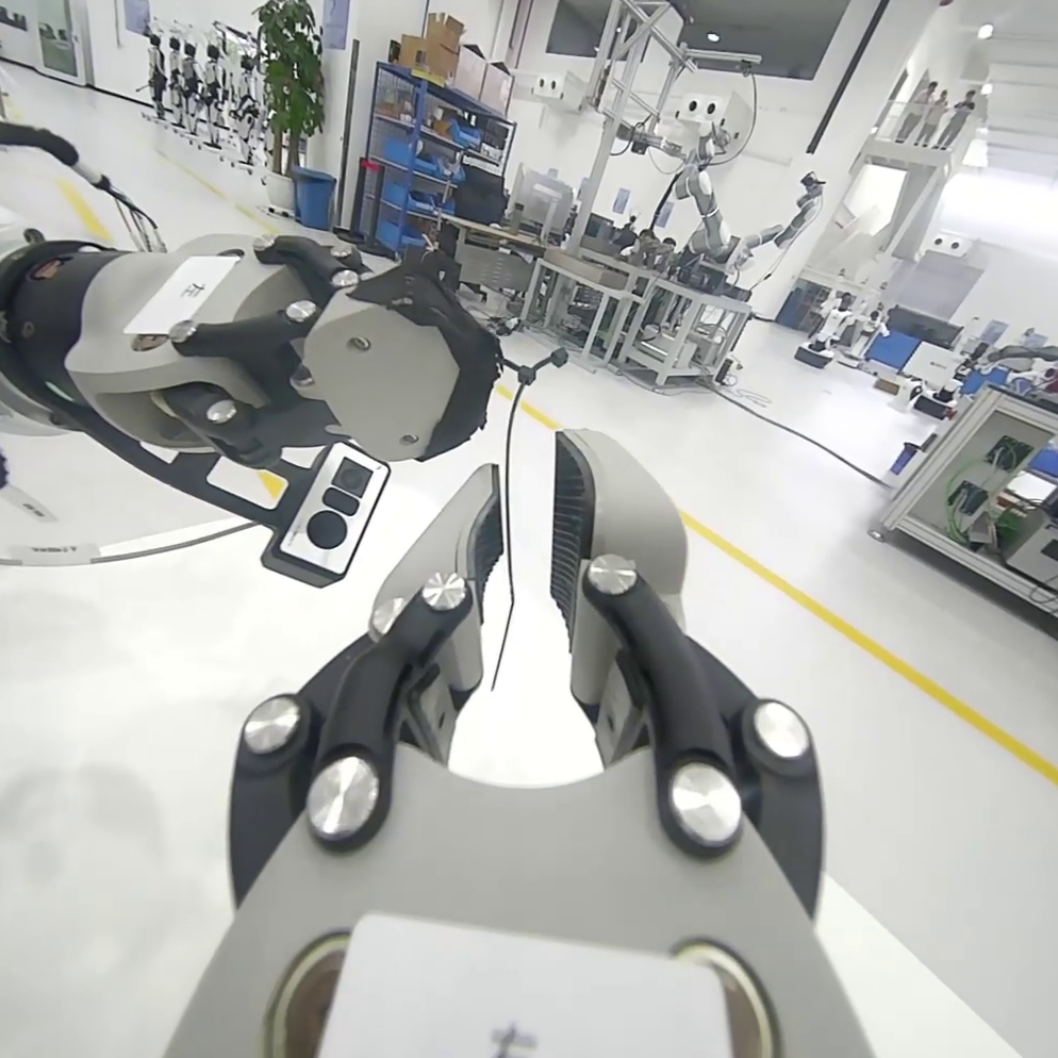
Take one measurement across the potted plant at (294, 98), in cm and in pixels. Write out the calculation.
Real span ≈ 49.9 cm
Edge pixels: (266, 100), (323, 97)
Span in the image = √((323 - 266)² + (100 - 97)²) = 57 px
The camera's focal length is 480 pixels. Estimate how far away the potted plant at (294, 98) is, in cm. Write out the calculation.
Distance from the camera = focal length · real span / span in the image = 480 · 49.9 / 57 = 420.2 cm
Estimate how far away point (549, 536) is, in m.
1.786
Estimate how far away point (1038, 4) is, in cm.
358.7
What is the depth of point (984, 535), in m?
2.422
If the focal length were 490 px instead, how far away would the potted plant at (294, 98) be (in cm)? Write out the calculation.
Distance from the camera = focal length · real span / span in the image = 490 · 49.9 / 57 = 429.0 cm
